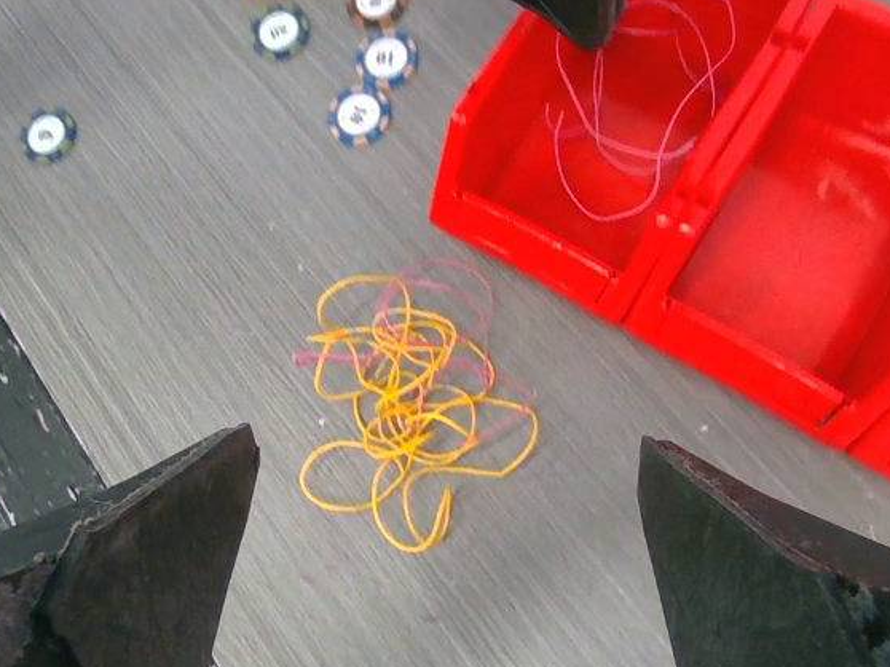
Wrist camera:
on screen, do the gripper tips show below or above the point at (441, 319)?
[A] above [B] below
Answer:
[B]
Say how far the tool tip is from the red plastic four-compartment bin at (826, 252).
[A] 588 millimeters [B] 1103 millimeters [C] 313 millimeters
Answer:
[C]
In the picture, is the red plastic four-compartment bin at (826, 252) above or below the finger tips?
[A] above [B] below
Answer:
[A]
